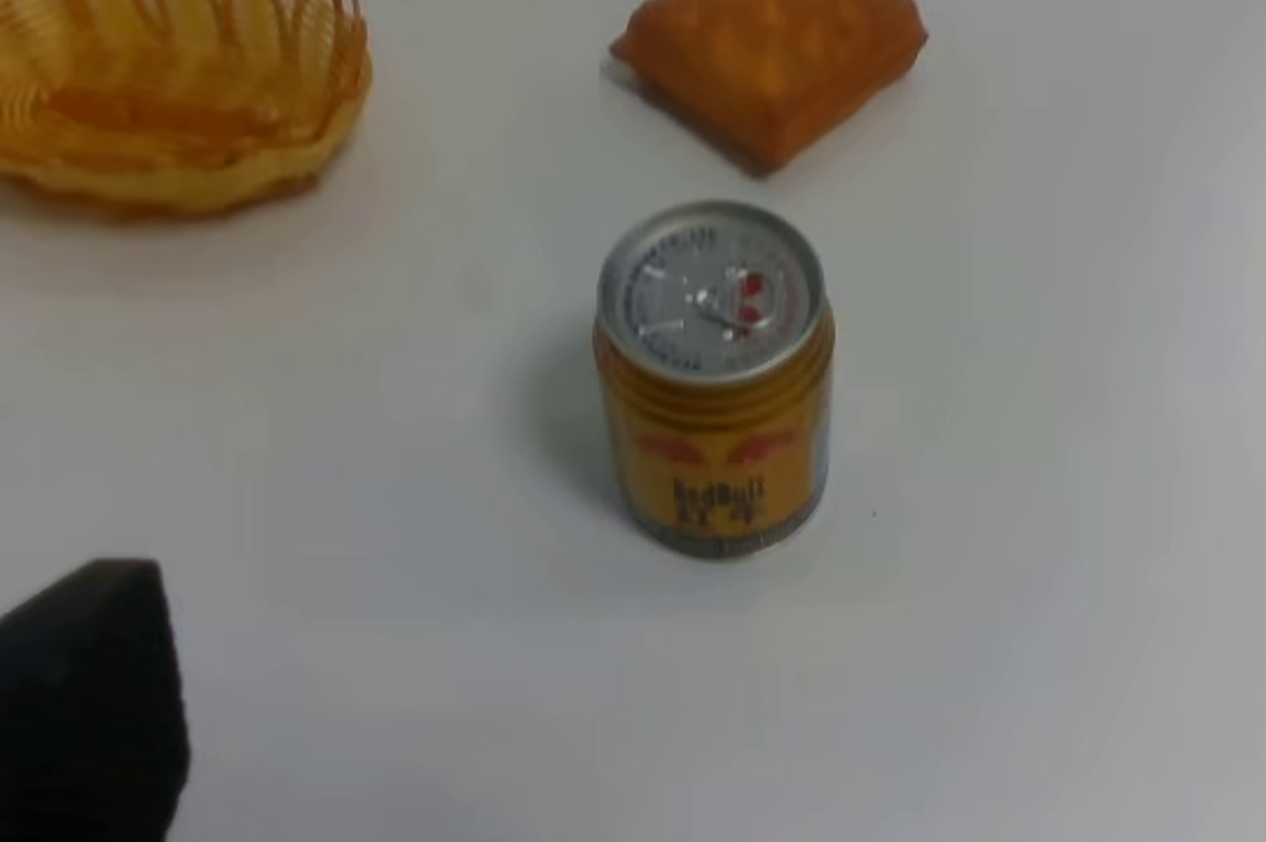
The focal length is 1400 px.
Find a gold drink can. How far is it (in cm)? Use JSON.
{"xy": [714, 335], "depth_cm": 36.0}
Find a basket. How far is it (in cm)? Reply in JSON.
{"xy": [183, 83], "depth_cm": 51.7}
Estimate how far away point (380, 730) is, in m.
0.38
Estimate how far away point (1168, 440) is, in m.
0.43
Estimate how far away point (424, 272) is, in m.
0.48
